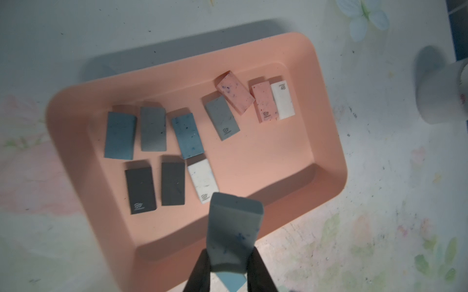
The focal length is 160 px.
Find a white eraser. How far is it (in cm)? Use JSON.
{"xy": [281, 95], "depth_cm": 21.4}
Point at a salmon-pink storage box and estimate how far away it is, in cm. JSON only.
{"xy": [280, 164], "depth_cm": 22.2}
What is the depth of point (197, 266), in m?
0.08
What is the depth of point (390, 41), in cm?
27.0
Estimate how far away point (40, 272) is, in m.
0.16
